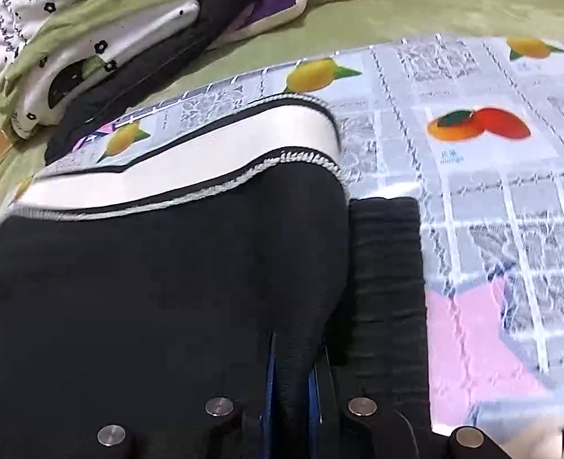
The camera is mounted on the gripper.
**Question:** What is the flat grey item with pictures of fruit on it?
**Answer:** A fruit-print cloth or sheet

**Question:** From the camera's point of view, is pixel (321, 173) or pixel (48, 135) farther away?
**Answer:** Probably pixel (48, 135).

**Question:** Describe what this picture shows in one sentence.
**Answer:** A gripper with dark jaws holds a piece of black fabric with a white band over a fruit-patterned covering, with more cloth piled in the background.

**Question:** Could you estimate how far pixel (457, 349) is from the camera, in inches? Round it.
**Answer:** Roughly 6 inches.

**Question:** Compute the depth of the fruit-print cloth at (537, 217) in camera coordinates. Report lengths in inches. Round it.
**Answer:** Roughly 7 inches from the viewpoint.

